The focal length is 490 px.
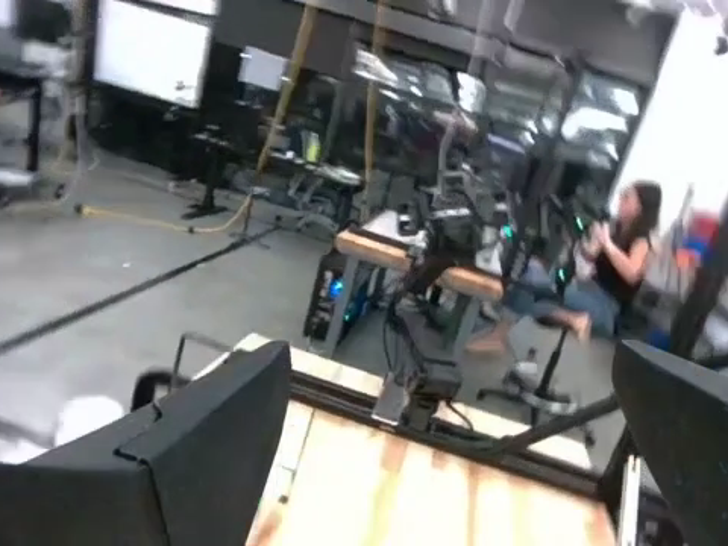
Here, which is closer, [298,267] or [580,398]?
[580,398]

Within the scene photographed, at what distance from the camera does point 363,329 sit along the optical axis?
9.717ft

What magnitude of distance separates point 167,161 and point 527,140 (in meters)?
3.054

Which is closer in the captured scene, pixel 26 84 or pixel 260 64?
pixel 26 84

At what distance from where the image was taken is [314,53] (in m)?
4.162

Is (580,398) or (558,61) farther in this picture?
(558,61)

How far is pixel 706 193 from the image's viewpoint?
149.37 inches

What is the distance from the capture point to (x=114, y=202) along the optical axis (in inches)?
159.09

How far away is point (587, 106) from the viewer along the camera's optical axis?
3916 millimetres

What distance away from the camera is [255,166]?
4179 mm

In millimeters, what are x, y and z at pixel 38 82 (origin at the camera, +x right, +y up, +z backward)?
(-2085, 1226, -3343)

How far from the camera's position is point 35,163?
3605 millimetres

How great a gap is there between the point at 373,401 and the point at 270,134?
139.57 inches

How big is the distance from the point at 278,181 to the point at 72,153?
1.567 m

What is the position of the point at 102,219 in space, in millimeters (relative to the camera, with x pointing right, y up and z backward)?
(-1910, 395, -3772)

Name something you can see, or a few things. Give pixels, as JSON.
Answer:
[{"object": "seated person", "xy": [624, 249]}]

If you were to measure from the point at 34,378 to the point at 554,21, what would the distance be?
4.199 meters

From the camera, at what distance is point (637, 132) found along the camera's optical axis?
152.40 inches
